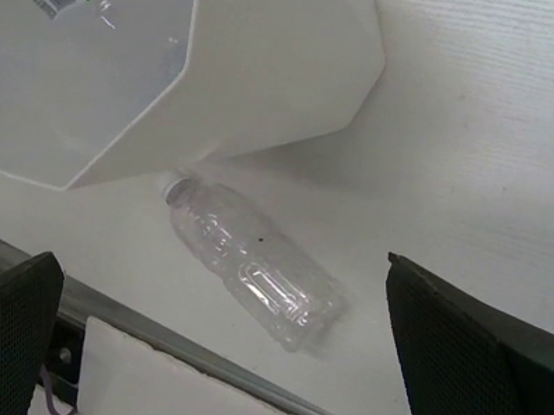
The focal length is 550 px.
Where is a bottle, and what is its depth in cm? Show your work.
Location: (278, 283)
Endpoints: (221, 277), (273, 224)
Span in the image = sqrt((273 - 221)**2 + (277 - 224)**2) = 74 px
Real span ~ 7.0 cm
Depth = focal length * real span / span in the image = 550 * 7.0 / 74 = 52.0 cm
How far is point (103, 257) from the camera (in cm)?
64.1
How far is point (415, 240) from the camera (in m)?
0.450
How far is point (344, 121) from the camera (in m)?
0.456
